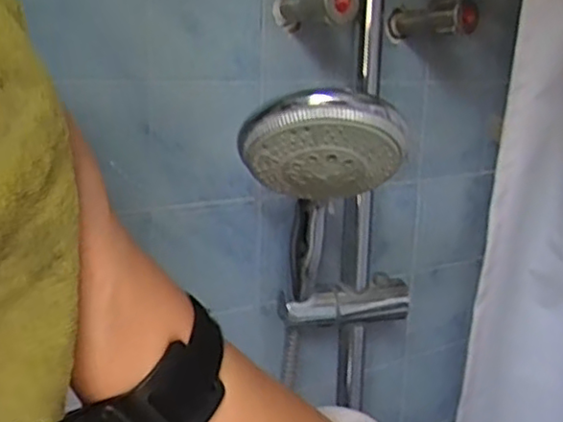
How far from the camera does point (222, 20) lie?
1.799 feet

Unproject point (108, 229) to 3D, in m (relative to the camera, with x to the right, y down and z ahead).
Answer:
(-0.073, 0.008, 0.284)

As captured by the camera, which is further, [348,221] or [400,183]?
[400,183]

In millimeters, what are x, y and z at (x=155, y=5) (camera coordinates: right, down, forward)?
(-95, -156, 514)

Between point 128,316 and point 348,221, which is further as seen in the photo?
point 348,221

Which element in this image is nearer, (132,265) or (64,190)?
(64,190)

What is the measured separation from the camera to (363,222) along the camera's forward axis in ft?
1.992

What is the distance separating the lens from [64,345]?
25.2 centimetres

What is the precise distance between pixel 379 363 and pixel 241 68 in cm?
35.3

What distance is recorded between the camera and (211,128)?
0.561m

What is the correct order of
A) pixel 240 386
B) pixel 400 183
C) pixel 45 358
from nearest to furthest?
1. pixel 45 358
2. pixel 240 386
3. pixel 400 183

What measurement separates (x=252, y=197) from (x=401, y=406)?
324 millimetres

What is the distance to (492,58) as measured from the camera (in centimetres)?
71.5

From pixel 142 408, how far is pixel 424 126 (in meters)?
0.490

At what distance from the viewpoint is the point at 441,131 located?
0.717 metres

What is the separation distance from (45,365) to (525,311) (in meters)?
0.548

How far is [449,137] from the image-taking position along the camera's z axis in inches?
28.70

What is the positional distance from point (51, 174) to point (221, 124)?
0.329m

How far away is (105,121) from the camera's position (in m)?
0.507

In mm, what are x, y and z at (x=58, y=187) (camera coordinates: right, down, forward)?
(-82, -9, 249)

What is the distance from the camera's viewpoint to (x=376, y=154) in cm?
44.3

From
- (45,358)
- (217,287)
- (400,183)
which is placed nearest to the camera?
(45,358)

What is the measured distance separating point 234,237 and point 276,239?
0.132ft
